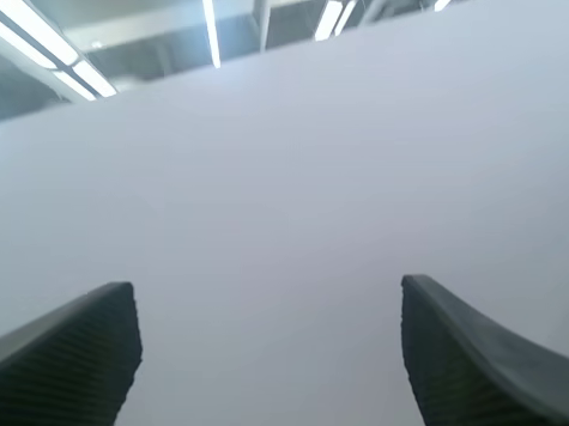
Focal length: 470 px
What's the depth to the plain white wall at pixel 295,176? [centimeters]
62.2 cm

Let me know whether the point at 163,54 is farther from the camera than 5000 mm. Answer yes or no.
no

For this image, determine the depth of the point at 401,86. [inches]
24.9 in

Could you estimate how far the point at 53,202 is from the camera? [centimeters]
64.5 cm

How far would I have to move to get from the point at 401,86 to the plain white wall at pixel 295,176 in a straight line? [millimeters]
196 mm

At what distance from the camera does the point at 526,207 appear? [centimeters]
58.5 cm

